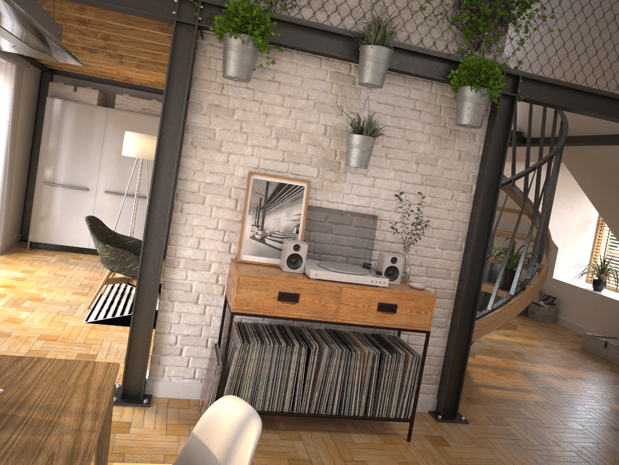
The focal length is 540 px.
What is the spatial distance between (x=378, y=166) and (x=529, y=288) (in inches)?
67.9

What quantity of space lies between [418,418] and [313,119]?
2218 mm

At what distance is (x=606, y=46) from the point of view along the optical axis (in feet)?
14.8

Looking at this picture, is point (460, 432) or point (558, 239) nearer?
point (460, 432)

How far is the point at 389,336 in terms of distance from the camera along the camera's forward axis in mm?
3734

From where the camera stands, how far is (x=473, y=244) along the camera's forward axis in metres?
3.78

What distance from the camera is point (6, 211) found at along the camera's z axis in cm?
650

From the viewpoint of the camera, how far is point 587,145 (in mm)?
5649

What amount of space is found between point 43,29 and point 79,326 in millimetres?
3690

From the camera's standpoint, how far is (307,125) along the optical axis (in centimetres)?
352

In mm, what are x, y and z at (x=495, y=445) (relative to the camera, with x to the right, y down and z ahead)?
(1247, 1573, 3581)

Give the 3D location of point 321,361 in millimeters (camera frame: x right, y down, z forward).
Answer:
(72, 931, 3284)

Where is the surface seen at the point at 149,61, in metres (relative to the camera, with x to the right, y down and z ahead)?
(-1.58, -1.46, 5.30)

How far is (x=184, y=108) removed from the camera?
10.6ft

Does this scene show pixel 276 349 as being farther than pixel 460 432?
No

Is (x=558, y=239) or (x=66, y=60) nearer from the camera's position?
(x=66, y=60)

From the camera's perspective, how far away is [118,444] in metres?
2.85

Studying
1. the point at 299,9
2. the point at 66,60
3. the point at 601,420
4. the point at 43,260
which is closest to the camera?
the point at 66,60

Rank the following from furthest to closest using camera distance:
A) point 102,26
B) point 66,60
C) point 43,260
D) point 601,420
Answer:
point 43,260, point 601,420, point 102,26, point 66,60

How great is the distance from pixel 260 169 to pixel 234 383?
1.33 m

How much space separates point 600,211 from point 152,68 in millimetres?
5455

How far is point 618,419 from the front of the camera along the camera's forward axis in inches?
175

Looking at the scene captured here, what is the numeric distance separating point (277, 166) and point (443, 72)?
1.31 metres
